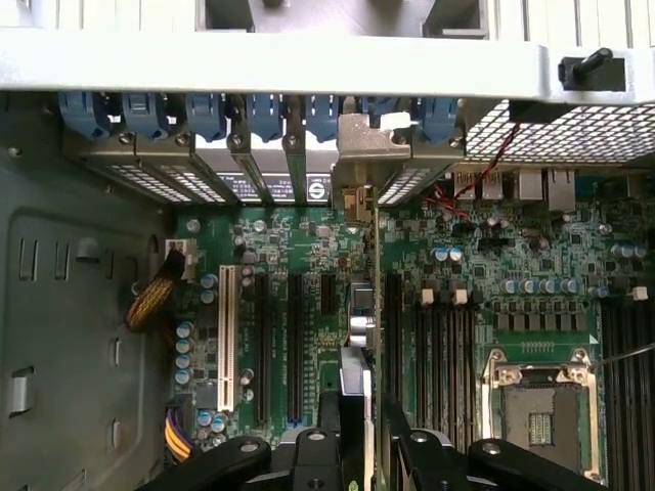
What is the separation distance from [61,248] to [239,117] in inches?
3.25

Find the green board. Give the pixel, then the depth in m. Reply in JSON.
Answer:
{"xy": [491, 257], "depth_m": 0.262}

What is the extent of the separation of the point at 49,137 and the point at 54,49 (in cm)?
4.5

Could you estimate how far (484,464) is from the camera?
3.43 inches

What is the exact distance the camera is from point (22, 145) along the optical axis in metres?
0.13

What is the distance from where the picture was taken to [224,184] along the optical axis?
201 mm

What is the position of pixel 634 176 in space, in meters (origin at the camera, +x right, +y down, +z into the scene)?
(0.188, -0.045, 0.244)

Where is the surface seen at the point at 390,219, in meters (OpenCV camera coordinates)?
(0.041, -0.020, 0.262)

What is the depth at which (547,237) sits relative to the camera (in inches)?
10.39

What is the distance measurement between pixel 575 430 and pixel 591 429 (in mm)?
11

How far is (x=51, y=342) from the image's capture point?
0.14 m

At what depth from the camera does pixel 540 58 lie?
0.11m

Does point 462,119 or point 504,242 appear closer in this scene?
point 462,119

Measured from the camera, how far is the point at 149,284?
186mm

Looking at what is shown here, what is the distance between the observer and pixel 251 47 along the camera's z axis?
107mm

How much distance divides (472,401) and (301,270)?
0.445 ft

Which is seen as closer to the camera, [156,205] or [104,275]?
[104,275]
